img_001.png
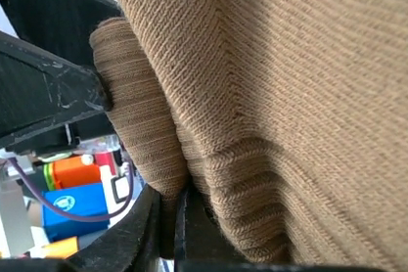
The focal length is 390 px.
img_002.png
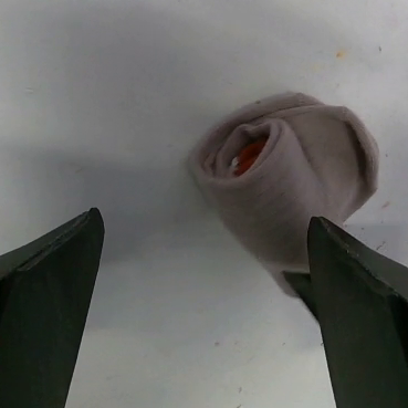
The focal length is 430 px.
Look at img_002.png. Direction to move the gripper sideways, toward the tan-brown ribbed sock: right.
